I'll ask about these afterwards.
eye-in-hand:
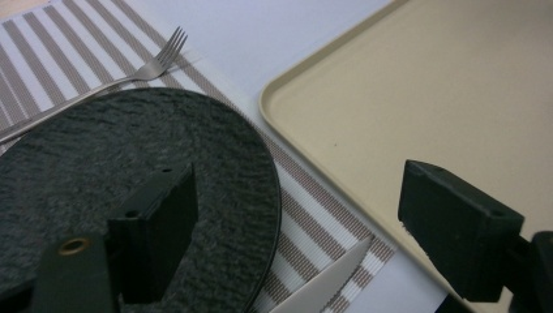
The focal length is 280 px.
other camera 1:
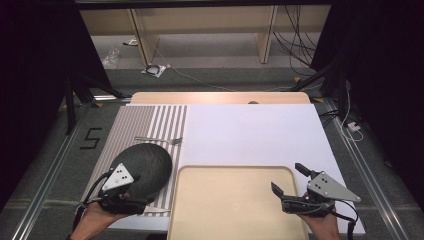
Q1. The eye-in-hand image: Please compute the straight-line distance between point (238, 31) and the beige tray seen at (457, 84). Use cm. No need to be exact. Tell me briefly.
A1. It's about 23 cm.

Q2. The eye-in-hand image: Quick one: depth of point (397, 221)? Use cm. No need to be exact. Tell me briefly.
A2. Close to 20 cm.

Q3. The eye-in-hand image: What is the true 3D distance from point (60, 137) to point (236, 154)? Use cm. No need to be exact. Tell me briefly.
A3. Close to 14 cm.

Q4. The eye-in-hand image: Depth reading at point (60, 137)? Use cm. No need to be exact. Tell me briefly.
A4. I'd estimate 22 cm.

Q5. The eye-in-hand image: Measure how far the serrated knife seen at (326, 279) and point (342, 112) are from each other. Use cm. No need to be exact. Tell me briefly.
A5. Estimated: 14 cm.

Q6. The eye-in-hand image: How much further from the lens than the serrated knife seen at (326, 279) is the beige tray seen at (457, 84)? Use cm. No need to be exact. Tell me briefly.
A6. by 8 cm

